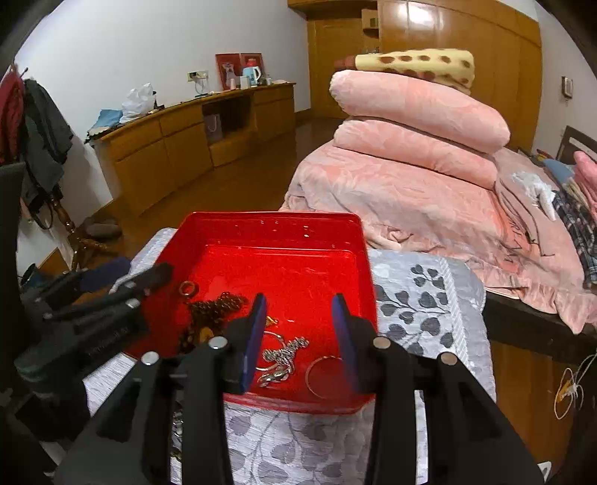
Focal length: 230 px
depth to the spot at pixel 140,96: 100 centimetres.
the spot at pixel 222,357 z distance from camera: 7 centimetres.
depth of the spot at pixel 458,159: 59 centimetres.
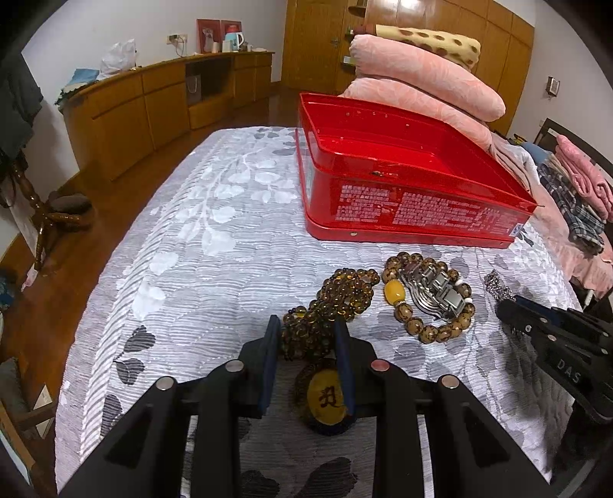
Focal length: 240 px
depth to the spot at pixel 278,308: 13 centimetres.
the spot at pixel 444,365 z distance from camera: 12 centimetres.
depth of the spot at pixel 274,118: 176 centimetres.
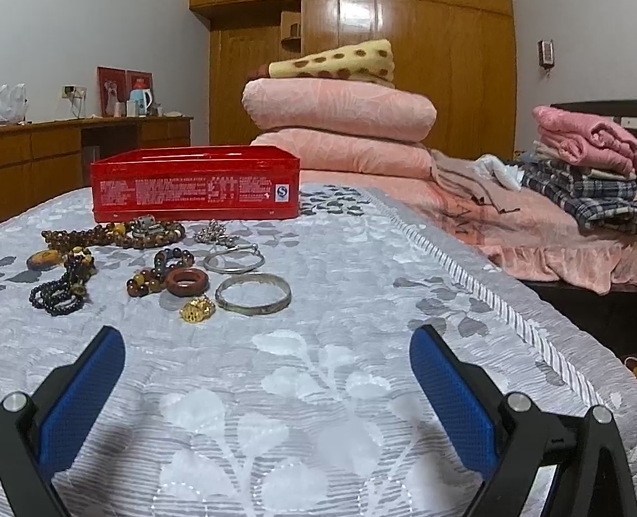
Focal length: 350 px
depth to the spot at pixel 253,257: 28 centimetres.
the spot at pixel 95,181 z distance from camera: 32 centimetres.
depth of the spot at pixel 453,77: 298 centimetres.
